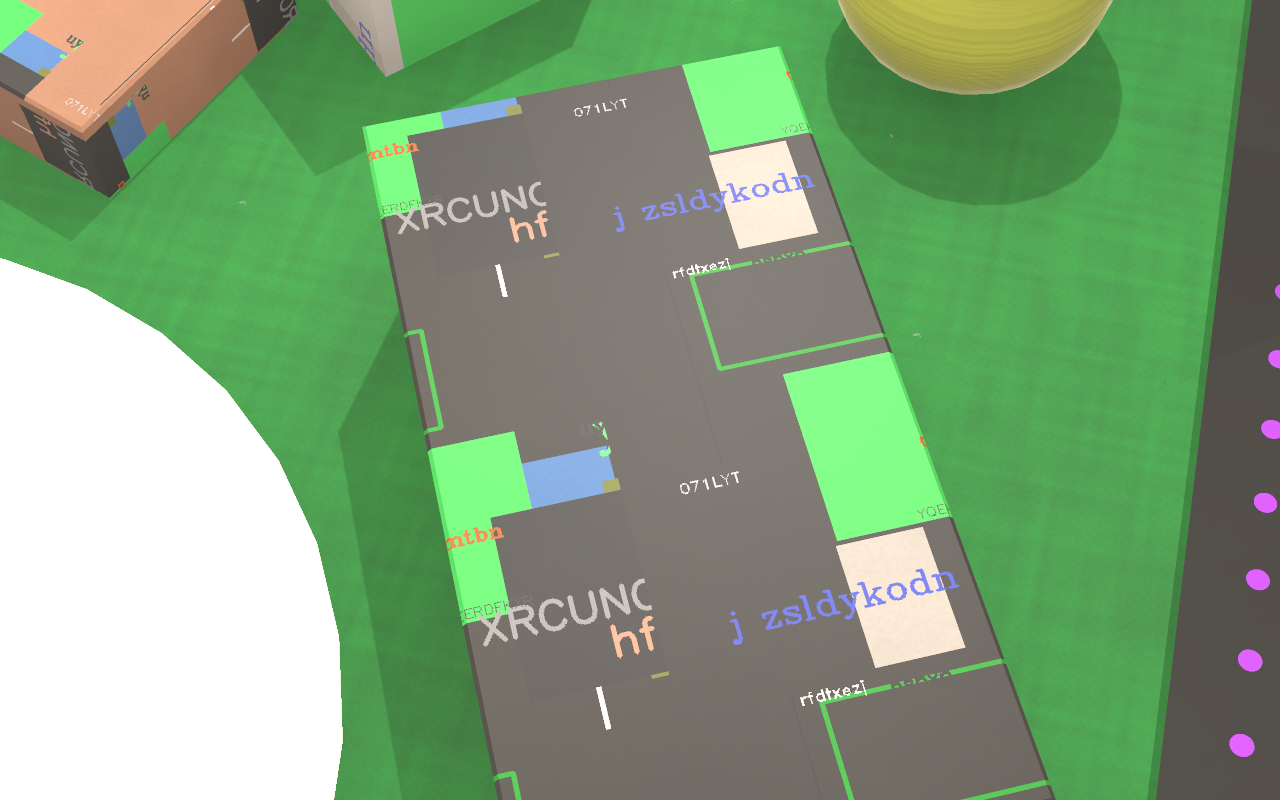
Q: For this image, is the spot at pixel x=1001, y=241 less than 30 centimeters away from the camera? Yes or no?
A: no
Q: need distance the spot at pixel x=1001, y=241 to the spot at pixel x=578, y=374
Use a full sentence.
A: Going straight from the spot at pixel x=1001, y=241 to the spot at pixel x=578, y=374 covers 13.6 centimeters.
Q: Is the spot at pixel x=541, y=267 at less than 60 centimeters from the camera? Yes or no?
A: yes
Q: Where along the depth axis is the spot at pixel x=167, y=296, counting from the camera? Use a full sentence.
A: Looking through the camera, the spot at pixel x=167, y=296 is about 43.7 centimeters away.
Q: Let me check the distance from the spot at pixel x=778, y=155 to the spot at pixel x=410, y=416. Use a full sentence.
A: The segment joining the spot at pixel x=778, y=155 and the spot at pixel x=410, y=416 has a length of 10.4 centimeters.
Q: How far does the camera sit from the spot at pixel x=402, y=238? Use a full sentence.
A: In this image, the depth of the spot at pixel x=402, y=238 is roughly 36.6 centimeters.
Q: the depth at the spot at pixel x=578, y=374? Use a full sentence.
A: The camera is separated from the spot at pixel x=578, y=374 by 34.8 centimeters.
Q: Depth of the spot at pixel x=778, y=155 from the viewer? Use a full sentence.
A: From where the picture was taken, the spot at pixel x=778, y=155 is about 37.5 centimeters away.
